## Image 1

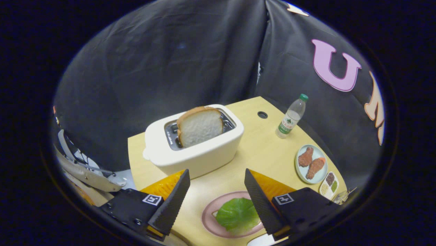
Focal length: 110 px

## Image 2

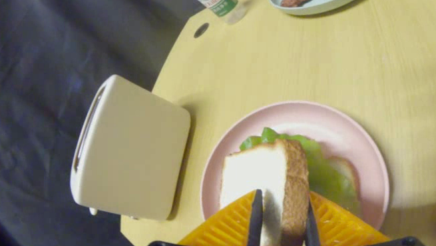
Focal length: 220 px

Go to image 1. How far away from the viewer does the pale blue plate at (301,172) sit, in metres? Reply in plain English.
The range from the camera to the pale blue plate at (301,172) is 0.305 m.
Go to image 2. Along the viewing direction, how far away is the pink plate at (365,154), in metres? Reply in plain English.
The pink plate at (365,154) sits 0.157 m from the camera.
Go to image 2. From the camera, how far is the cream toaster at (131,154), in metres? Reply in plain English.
The z-distance from the camera to the cream toaster at (131,154) is 0.294 m.
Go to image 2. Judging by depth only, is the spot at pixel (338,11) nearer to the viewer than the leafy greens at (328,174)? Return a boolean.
false
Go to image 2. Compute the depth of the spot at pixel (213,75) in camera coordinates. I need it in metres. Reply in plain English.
The estimated depth of the spot at pixel (213,75) from the camera is 0.407 m.
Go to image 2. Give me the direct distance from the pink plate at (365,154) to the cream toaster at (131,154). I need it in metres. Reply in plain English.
The distance separating the pink plate at (365,154) and the cream toaster at (131,154) is roughly 0.286 m.
